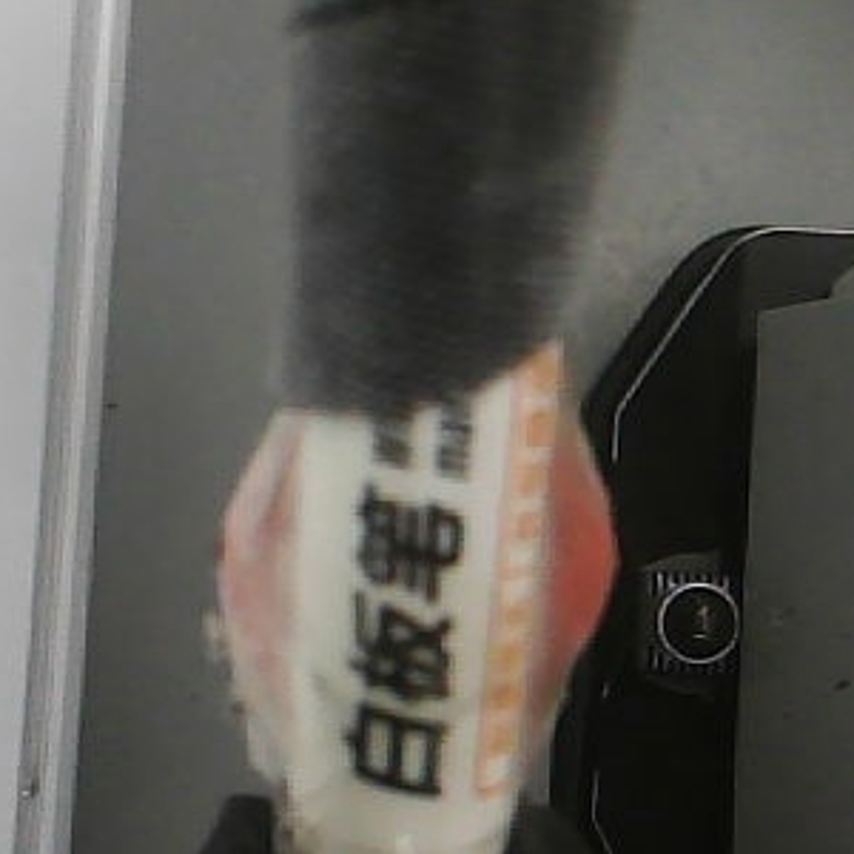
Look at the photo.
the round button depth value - 84.4 cm.
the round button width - 4.9 cm.
